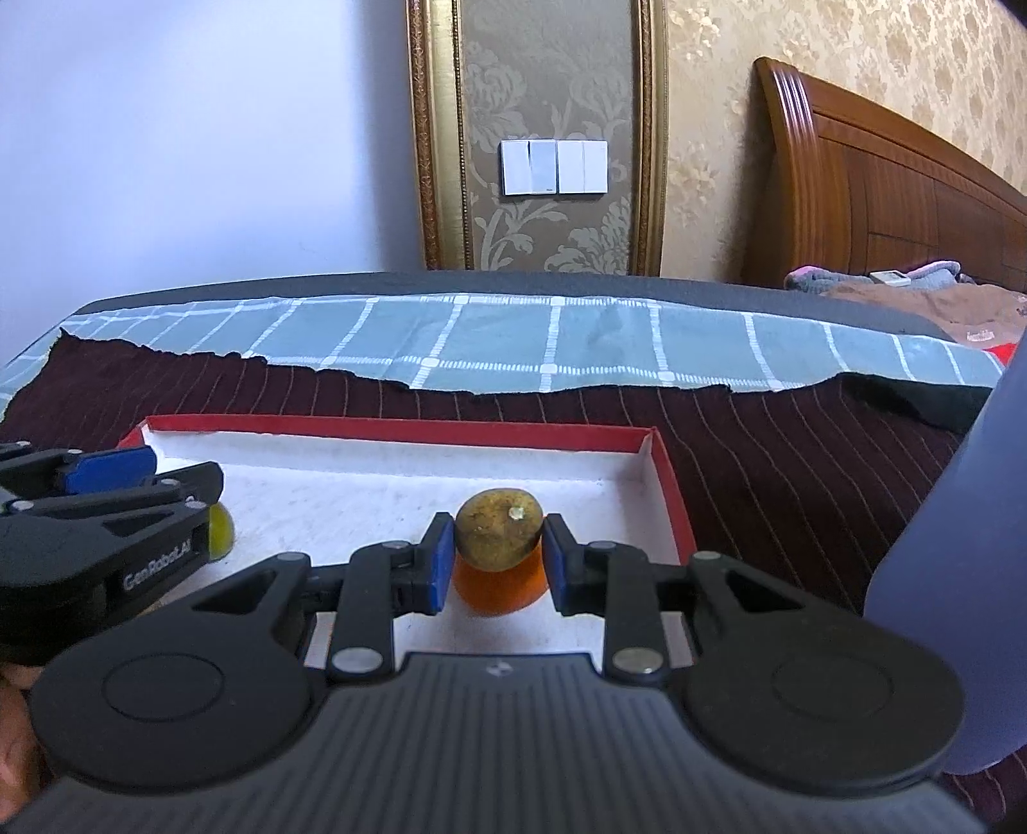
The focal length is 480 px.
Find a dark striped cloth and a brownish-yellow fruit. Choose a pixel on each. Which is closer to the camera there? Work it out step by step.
Dark striped cloth: pixel (803, 485), depth ≈ 23.5 cm
Brownish-yellow fruit: pixel (497, 522), depth ≈ 13.5 cm
Depths: 13.5 < 23.5
Closer to the camera: brownish-yellow fruit
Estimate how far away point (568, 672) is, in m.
0.055
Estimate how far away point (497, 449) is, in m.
0.245
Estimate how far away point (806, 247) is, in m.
0.723
